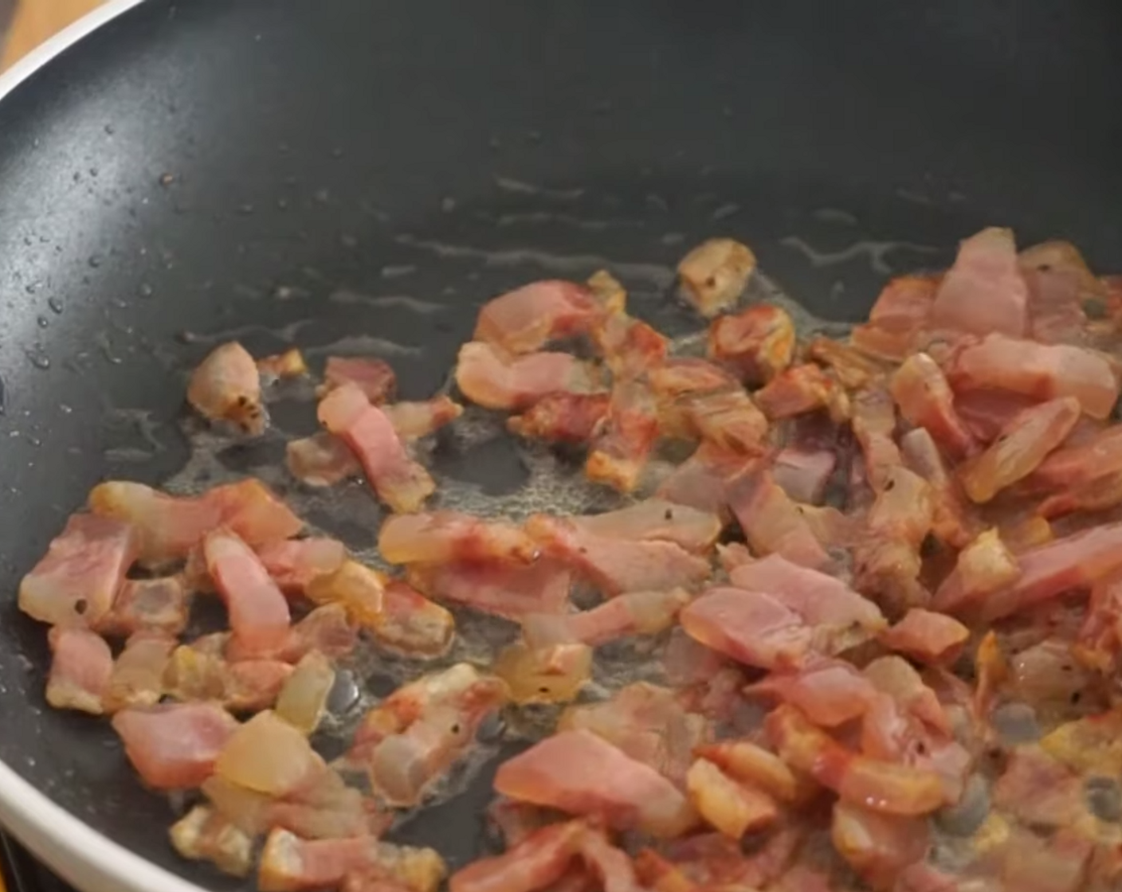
Tell me which of the point at x=351, y=111 and the point at x=405, y=624 sits nearer to the lens.

the point at x=405, y=624

For this image, determine the depth of the chopped bacon piece @ x=193, y=516.

14.5 in

Give the depth of the point at x=283, y=222 relative to the camera.

16.3 in

Find the distance between the point at x=405, y=624 and the chopped bacon piece @ x=193, y=516.

1.6 in

Tell me how far into the scene the point at x=492, y=42 sits, measured from the camera.

16.6 in

